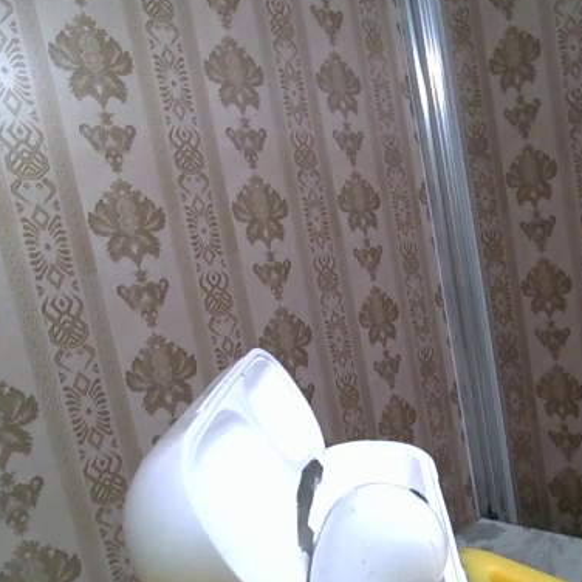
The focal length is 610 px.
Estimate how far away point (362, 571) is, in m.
0.07
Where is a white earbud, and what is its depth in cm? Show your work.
Pixel: (380, 553)
Endpoints: (311, 564), (445, 564)
Size in pixels = 445 - 311 = 134 px
Physical size ~ 1.6 cm
Distance from the camera = focal length * physical size / size in pixels = 610 * 1.6 / 134 = 7.3 cm
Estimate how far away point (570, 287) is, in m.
0.72
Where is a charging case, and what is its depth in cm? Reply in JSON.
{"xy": [211, 508], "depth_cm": 6.4}
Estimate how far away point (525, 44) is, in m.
0.69
